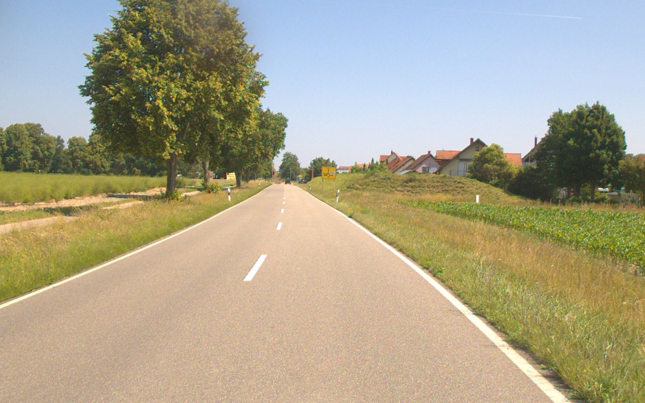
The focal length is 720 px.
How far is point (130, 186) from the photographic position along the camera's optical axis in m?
67.6

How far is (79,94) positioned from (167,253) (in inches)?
954

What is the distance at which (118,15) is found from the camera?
36.8 m

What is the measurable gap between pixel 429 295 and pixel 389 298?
1.98 feet

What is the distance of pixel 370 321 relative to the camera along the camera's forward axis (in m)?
7.88

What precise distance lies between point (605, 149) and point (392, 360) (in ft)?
247

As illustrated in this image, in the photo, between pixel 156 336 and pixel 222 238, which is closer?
pixel 156 336

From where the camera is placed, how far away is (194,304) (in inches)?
361

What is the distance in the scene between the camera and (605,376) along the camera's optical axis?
16.7 ft

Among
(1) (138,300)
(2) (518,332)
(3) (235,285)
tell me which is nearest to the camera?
(2) (518,332)

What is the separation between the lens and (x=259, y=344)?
6857mm

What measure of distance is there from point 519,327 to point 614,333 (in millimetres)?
881

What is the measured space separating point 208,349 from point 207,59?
32.4 meters

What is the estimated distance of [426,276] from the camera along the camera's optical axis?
1163cm

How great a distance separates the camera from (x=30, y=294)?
1018 cm

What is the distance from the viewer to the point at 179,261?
14222 mm

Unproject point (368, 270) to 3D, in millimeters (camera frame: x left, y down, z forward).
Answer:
(-792, 1145, 12484)

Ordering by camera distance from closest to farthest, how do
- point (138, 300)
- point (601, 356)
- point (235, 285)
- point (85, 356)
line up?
point (601, 356), point (85, 356), point (138, 300), point (235, 285)

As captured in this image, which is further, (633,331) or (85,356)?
(633,331)

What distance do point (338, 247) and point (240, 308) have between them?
8.28m

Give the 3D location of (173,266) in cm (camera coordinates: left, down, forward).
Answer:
(276, 114, 1342)

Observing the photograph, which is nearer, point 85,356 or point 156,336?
point 85,356

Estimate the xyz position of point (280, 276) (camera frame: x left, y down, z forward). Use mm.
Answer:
(684, 1162, 11690)
